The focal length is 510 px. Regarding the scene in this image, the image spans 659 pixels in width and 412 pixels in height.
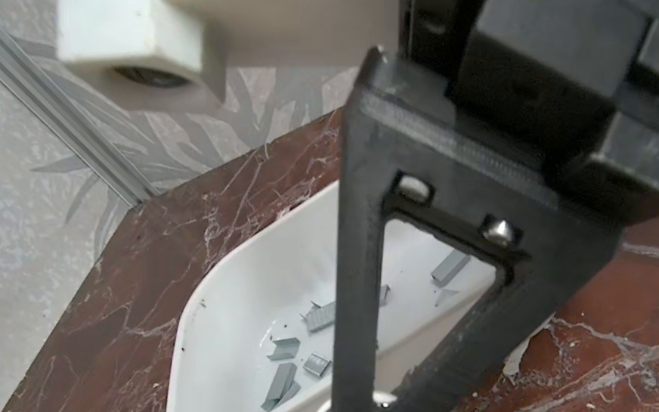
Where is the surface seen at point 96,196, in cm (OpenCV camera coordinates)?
(-33.5, -0.5, 84.0)

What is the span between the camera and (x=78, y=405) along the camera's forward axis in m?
0.50

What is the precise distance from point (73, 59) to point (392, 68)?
0.07m

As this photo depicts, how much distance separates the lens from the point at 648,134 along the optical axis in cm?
8.3

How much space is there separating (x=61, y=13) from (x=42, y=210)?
0.70 metres

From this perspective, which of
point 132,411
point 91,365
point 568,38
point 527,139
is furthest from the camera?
point 91,365

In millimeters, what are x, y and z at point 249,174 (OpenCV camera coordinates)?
(-90, -31, 659)

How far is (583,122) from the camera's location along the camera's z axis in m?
0.09

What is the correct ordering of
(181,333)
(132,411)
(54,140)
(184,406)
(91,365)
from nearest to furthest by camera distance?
1. (184,406)
2. (181,333)
3. (132,411)
4. (91,365)
5. (54,140)

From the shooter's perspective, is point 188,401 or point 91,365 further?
point 91,365

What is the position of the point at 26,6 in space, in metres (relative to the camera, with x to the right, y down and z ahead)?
(-0.363, -0.221, 0.749)

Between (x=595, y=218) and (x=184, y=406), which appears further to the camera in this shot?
(x=184, y=406)

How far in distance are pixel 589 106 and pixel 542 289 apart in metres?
0.04

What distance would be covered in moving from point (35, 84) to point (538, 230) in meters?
0.82

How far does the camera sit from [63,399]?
0.52 meters

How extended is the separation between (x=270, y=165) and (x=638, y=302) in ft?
1.55

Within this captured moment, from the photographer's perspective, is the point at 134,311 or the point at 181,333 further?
the point at 134,311

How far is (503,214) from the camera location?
0.10 meters

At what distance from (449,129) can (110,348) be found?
520mm

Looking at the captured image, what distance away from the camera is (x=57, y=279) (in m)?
0.74

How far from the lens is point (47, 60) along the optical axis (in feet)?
2.59

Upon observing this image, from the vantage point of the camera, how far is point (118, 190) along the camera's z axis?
0.86 metres

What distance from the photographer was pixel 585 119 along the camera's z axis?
0.292ft
